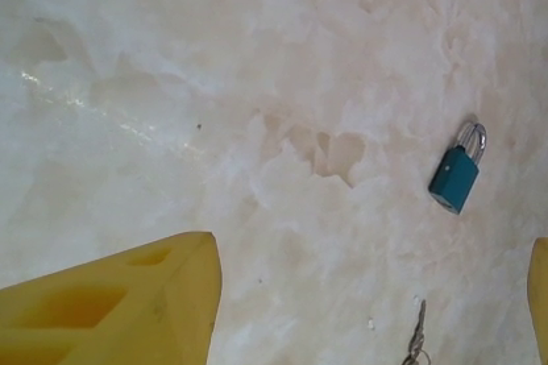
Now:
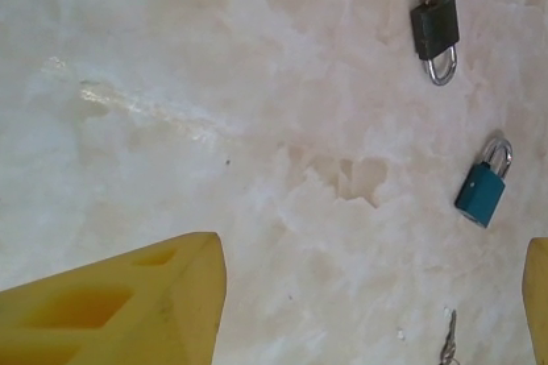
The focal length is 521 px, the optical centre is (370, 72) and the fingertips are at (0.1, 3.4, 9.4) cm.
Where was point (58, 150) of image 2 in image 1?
[5, 98]
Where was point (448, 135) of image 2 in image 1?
[425, 115]
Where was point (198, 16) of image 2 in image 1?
out of view
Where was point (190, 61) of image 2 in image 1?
[162, 7]
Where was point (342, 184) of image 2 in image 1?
[318, 160]
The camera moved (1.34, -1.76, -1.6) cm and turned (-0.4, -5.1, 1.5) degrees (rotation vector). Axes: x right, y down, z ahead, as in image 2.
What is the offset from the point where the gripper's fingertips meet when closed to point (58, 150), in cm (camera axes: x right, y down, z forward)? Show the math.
In image 1: (5, 98)
Lens distortion: small
Corrected for the turn = (5, 98) rotated by (0.4, 5.1, -1.5) degrees = (71, 101)
Disparity in y = 101 - 150 = -49 px
Pixels from centre = 101 - 72 = 29 px
Depth = (focal length · move down - pixels from centre · move ahead) / disparity = (521 · (-1.76) - 29 · (-1.6)) / (-49) = (-916.96 - (-46.4)) / (-49) = -870.56 / (-49) = 17.8 cm
Right of the camera = (x - centre x) · depth / focal length = (58 - 370) · 17.8 / 521 = -10.7 cm
Down from the camera = (y - centre y) · depth / focal length = (150 - 72) · 17.8 / 521 = 2.7 cm
Offset = (right, down, depth) - fingertips = (-10.7, 2.7, 17.8) - (0.1, 3.4, 9.4) = (-10.8, -0.7, 8.4) cm
Is that point where the fingertips would close? no
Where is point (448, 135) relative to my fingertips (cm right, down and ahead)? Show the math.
In image 1: (425, 115)
Lens distortion: small
Corrected for the turn = (425, 115) rotated by (0.4, 5.1, -1.5) degrees = (473, 110)
Disparity in x = 473 - 448 = 25 px
Pixels from centre = 473 - 370 = 103 px
Depth = (focal length · move right - pixels from centre · move ahead) / disparity = (521 · 1.34 - 103 · (-1.6)) / 25 = (698.14 - (-164.8)) / 25 = 862.94 / 25 = 34.5 cm
Right of the camera = (x - centre x) · depth / focal length = (448 - 370) · 34.5 / 521 = 5.2 cm
Down from the camera = (y - centre y) · depth / focal length = (135 - 72) · 34.5 / 521 = 4.2 cm
Offset = (right, down, depth) - fingertips = (5.2, 4.2, 34.5) - (0.1, 3.4, 9.4) = (5.1, 0.8, 25.1) cm
Is that point where the fingertips would close? no
